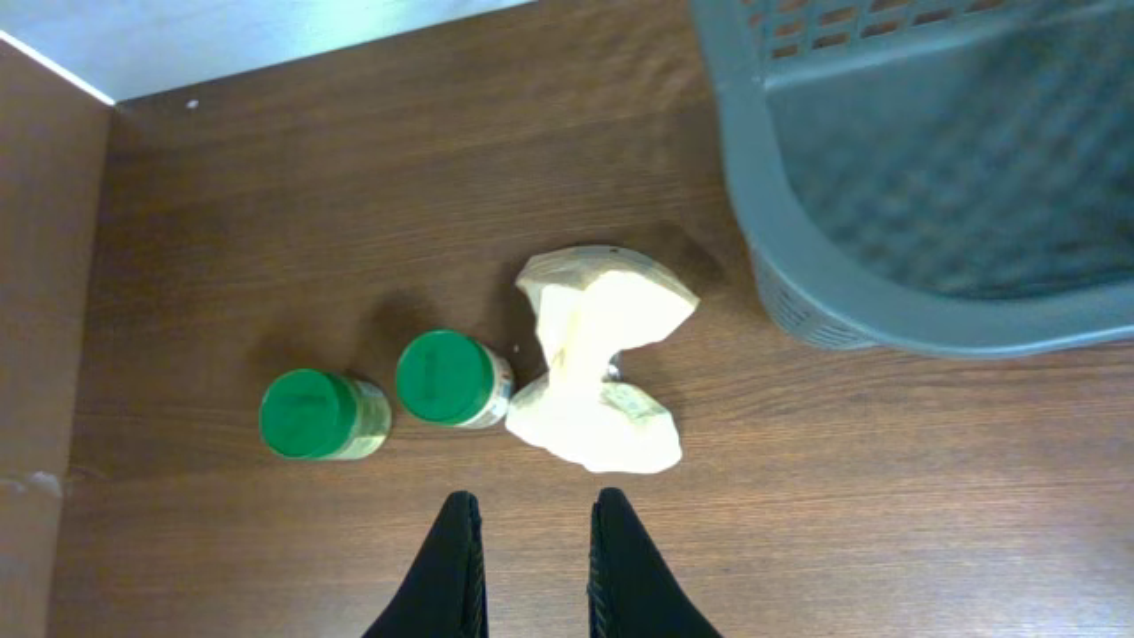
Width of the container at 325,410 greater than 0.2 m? no
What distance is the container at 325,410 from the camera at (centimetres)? It's roughly 41 cm from the lens.
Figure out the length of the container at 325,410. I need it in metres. Maybe 0.10 m.
